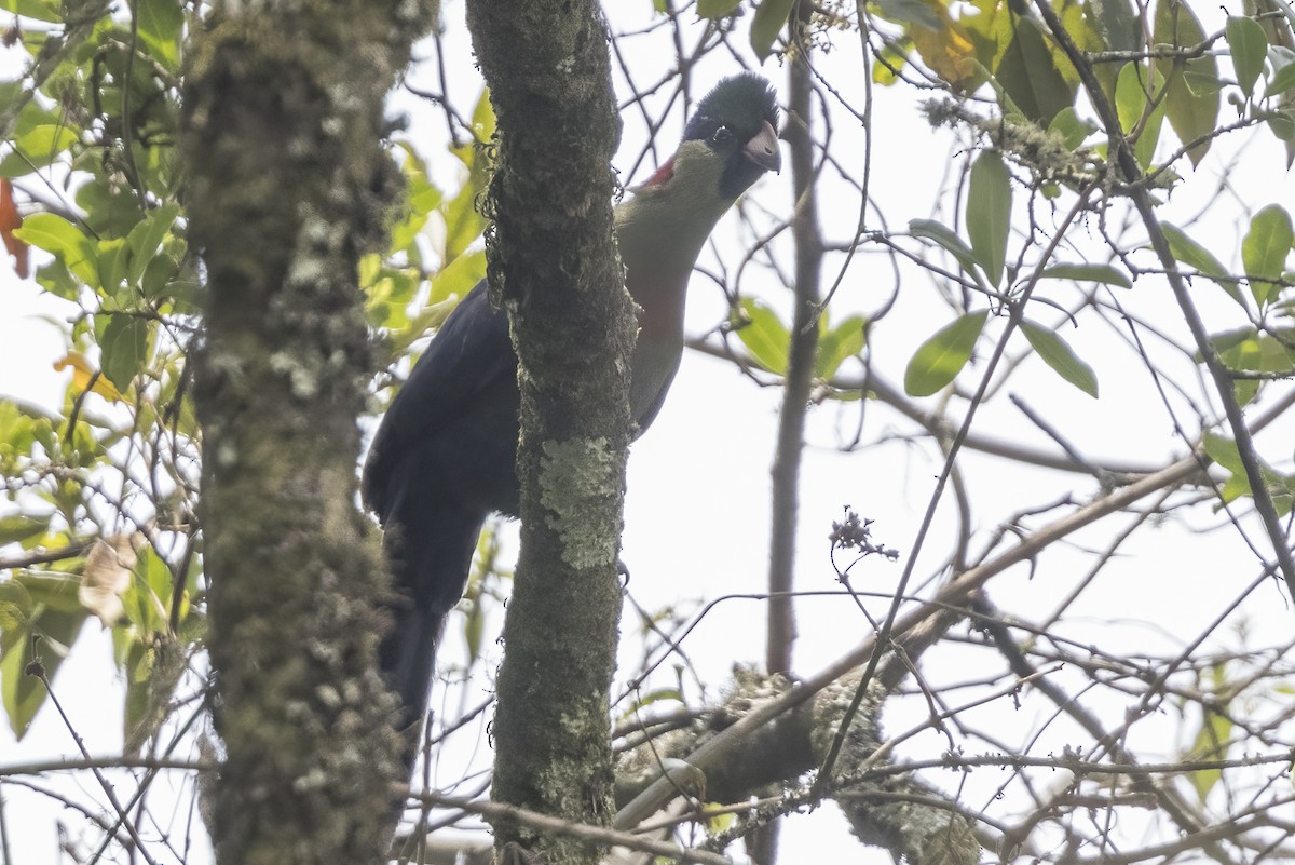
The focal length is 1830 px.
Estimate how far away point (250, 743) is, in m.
0.55
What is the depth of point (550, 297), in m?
0.75
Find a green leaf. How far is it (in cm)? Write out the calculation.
Position in the image: (990, 214)
Endpoints: (989, 150), (993, 286)
Size in the image = √((993 - 989)² + (286 - 150)²) = 136 px
Actual size ≈ 5.9 cm
Depth = focal length × actual size / size in the image = 1830 × 5.9 / 136 = 79.4 cm
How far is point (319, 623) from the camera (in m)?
0.55
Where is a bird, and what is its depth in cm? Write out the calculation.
Position in the image: (480, 389)
Endpoints: (382, 668), (765, 83)
Size in the image = √((765 - 382)² + (668 - 83)²) = 699 px
Actual size ≈ 40.4 cm
Depth = focal length × actual size / size in the image = 1830 × 40.4 / 699 = 105.8 cm
